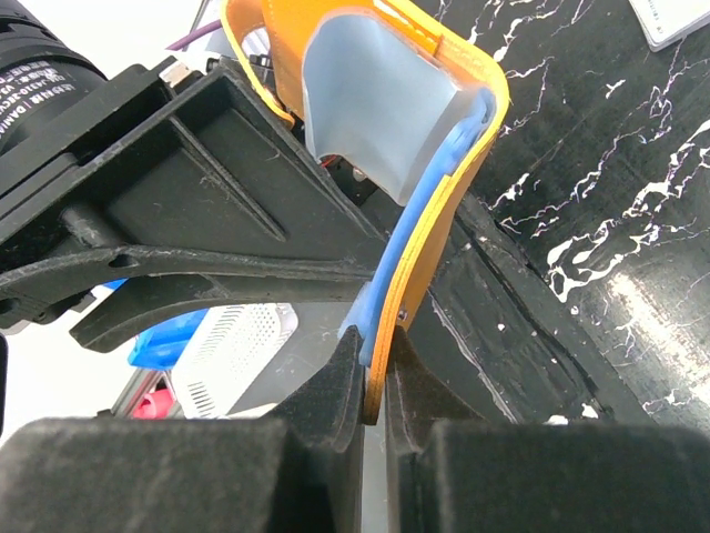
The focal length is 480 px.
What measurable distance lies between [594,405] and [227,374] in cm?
48.9

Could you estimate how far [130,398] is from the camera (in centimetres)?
88.6

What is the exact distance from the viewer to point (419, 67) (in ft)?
0.37

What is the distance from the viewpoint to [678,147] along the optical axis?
31.9 cm

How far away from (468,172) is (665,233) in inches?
11.51

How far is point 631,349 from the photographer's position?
1.133ft

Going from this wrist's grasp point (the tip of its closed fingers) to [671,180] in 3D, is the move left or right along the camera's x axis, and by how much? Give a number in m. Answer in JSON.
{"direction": "right", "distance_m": 0.215}

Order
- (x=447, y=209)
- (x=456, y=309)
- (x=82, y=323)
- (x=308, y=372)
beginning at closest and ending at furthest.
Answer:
(x=447, y=209)
(x=82, y=323)
(x=456, y=309)
(x=308, y=372)

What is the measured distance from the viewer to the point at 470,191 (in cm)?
42.9

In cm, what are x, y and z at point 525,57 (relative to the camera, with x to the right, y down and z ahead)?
(14.0, -17.2, 38.8)

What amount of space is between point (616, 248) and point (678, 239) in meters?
0.04

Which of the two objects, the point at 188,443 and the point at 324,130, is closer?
the point at 188,443

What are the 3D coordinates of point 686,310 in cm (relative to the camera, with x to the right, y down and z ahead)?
(23.2, 3.1, 32.1)

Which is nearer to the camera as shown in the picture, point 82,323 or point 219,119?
point 219,119

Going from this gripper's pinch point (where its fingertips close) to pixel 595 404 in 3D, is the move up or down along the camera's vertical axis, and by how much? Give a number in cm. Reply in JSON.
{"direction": "down", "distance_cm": 8.9}

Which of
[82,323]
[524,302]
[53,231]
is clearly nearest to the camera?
[53,231]

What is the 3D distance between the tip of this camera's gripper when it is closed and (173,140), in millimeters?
86

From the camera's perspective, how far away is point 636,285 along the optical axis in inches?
13.43

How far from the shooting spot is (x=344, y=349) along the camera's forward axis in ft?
0.39

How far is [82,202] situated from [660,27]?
0.35m

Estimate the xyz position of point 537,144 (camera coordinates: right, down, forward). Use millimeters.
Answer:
(149, -99, 385)

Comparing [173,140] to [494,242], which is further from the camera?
[494,242]

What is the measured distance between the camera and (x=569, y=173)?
0.37 metres

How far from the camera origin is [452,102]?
0.11 meters

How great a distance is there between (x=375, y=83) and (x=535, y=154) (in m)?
0.30

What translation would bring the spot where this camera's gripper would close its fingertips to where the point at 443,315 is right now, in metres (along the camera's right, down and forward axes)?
(0.077, 0.026, 0.304)

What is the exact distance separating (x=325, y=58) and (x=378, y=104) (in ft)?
0.06
